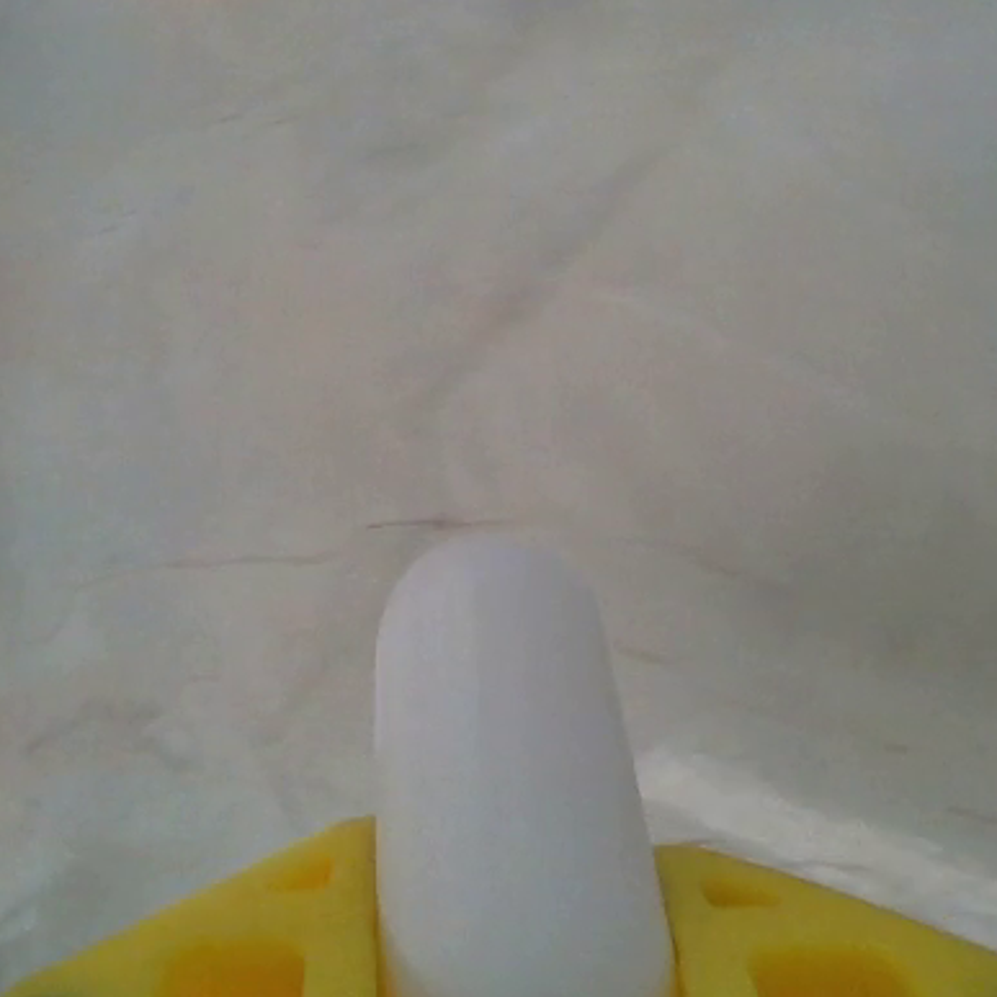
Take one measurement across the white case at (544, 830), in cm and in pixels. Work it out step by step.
True size ≈ 2.0 cm
Endpoints: (377, 837), (645, 826)
Size in pixels = √((645 − 377)² + (837 − 826)²) = 268 px
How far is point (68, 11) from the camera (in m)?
0.231
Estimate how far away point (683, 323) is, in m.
0.131
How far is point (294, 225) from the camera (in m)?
0.185
